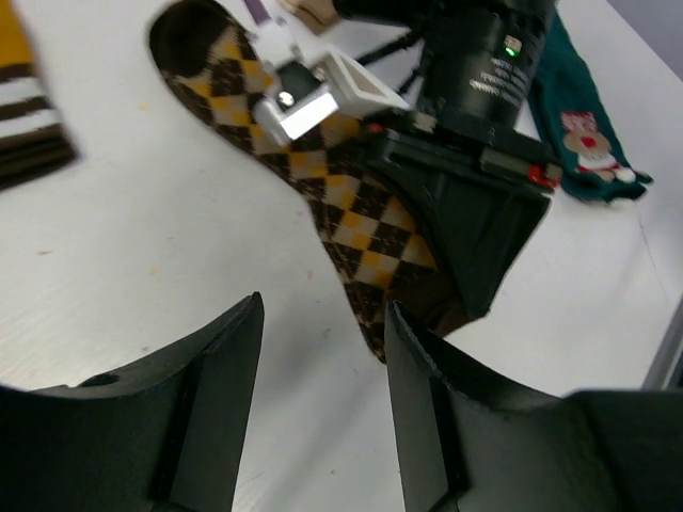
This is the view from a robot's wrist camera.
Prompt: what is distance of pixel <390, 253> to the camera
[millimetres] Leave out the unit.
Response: 260

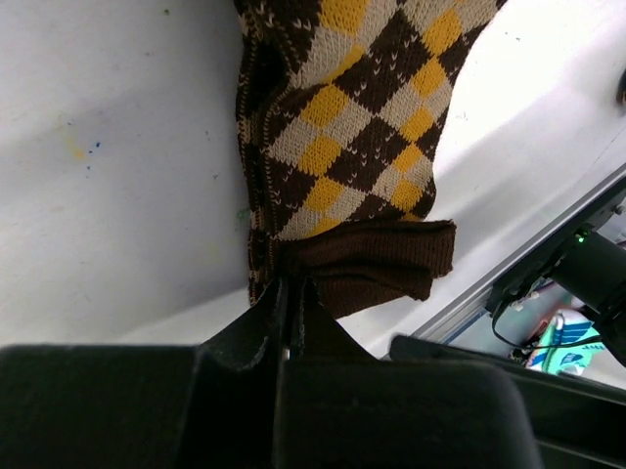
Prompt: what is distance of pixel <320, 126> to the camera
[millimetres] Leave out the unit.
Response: 107

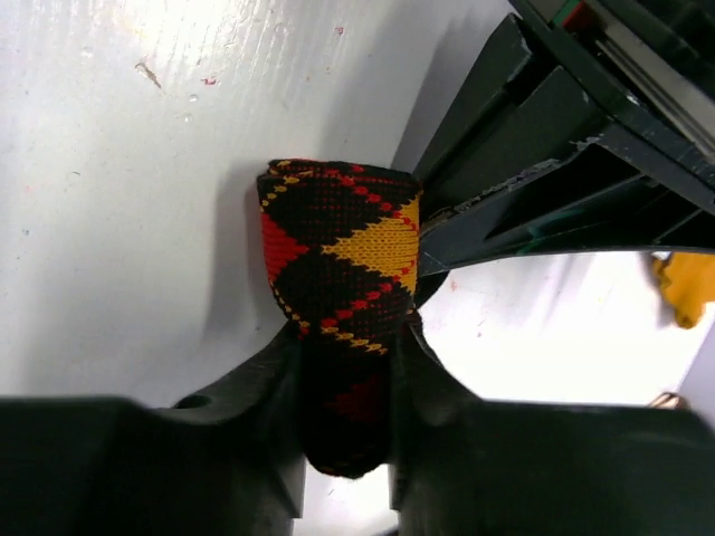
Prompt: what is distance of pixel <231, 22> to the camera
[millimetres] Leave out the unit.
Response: 114

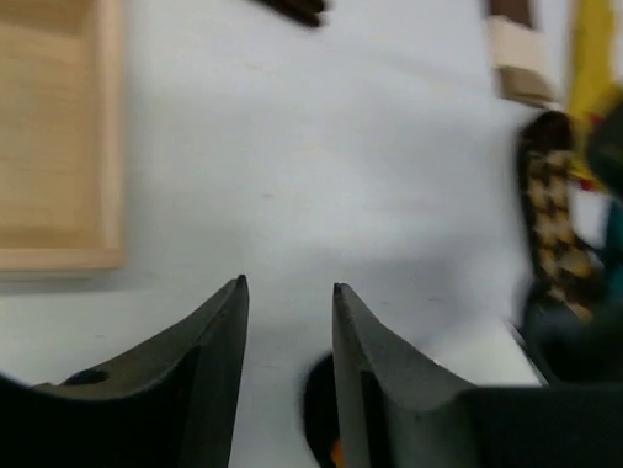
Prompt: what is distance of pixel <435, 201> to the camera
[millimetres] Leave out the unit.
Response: 345

